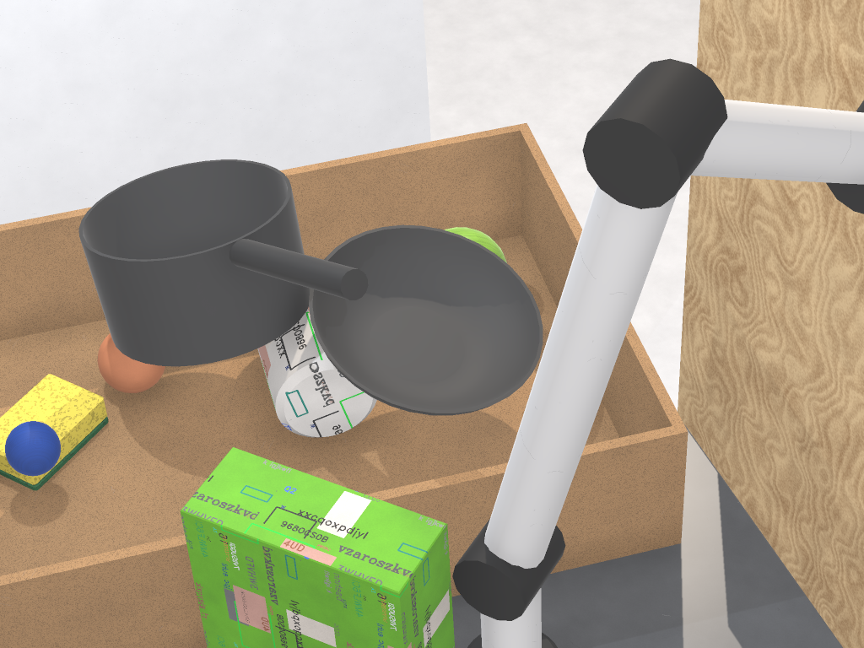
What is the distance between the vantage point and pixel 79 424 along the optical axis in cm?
152.8

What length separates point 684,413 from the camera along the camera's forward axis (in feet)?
6.812

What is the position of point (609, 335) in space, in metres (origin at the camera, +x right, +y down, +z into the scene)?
(0.099, 0.006, 1.050)

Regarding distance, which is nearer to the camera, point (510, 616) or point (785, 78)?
point (510, 616)

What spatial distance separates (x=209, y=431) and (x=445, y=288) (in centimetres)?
22.6

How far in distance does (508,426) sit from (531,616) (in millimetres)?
296

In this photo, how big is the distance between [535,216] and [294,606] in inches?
21.57

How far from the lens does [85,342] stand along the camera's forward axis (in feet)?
5.377

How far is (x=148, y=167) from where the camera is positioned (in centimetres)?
194.0

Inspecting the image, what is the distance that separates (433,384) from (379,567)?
0.348 m

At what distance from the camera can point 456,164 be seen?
1650 mm

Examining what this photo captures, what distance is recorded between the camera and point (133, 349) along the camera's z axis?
1475 millimetres

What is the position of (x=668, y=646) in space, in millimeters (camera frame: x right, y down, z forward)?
(171, 234, 1366)

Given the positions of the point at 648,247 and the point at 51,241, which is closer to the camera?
the point at 648,247

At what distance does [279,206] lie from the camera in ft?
5.039

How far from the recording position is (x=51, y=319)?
1645 mm

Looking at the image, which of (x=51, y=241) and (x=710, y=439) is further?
(x=710, y=439)
